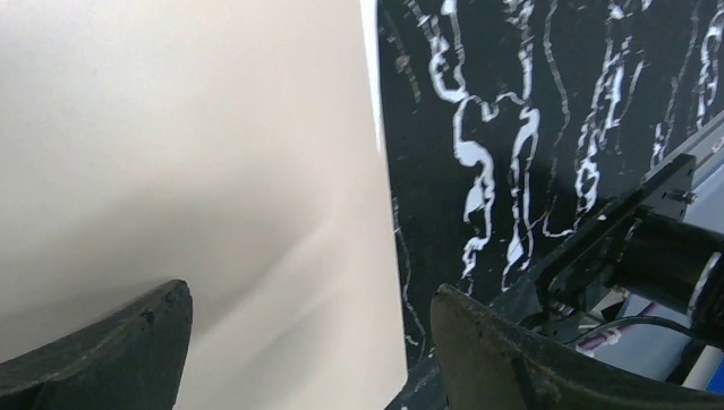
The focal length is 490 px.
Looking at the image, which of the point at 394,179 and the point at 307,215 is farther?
the point at 394,179

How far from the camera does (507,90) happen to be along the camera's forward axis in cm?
25.0

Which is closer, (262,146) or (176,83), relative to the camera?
(176,83)

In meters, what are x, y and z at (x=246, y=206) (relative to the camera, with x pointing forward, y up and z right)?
(0.168, -0.001, -0.040)

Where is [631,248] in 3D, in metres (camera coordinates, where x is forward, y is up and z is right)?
(0.370, -0.032, 0.194)

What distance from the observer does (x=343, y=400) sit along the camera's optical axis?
0.237 metres

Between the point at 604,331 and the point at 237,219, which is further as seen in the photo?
the point at 604,331

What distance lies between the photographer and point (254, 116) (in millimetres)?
161

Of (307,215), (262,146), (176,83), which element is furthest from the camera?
(307,215)

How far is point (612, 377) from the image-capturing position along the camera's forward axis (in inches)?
3.15

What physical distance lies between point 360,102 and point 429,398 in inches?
7.68

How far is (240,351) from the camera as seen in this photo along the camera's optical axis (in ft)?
0.597

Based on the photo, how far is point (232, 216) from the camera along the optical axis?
0.542 ft

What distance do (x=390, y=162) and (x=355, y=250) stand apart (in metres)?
0.041

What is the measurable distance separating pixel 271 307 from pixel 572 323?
28.3 centimetres

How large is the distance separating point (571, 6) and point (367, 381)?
0.217 metres

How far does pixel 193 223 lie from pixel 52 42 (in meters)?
0.064

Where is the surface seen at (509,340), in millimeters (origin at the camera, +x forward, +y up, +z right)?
(99, -27, 29)

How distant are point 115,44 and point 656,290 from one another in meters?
0.372

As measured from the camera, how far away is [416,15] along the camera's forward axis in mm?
199

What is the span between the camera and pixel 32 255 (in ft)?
0.406

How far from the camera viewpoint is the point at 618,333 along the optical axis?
45.6cm

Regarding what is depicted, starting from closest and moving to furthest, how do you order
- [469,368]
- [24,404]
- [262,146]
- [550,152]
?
1. [24,404]
2. [469,368]
3. [262,146]
4. [550,152]
